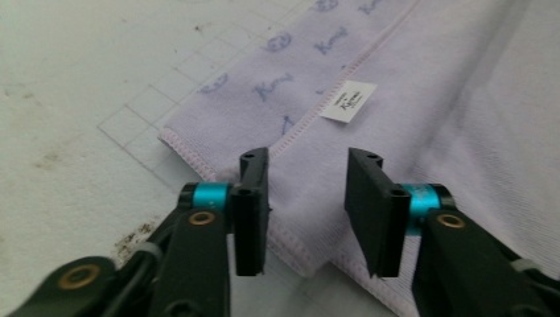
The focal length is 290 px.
> What's the distance to the surface at (74, 48) from the camera position? I need it in cm.
19.5cm
> Given the surface at (433, 285) and the surface at (341, 190), return the one farther from the camera.
the surface at (341, 190)
> How far does the surface at (435, 62) lie from the point of view of this shot? I need it in cm.
18.5cm
> closest to cam between the surface at (74, 120) and the surface at (540, 29)?
the surface at (74, 120)
> how far is it the surface at (341, 190) to the surface at (435, 62)
I need it in cm.
12.4cm
> Tell me the distance from the camera to the surface at (408, 29). I need it in cm.
20.6cm
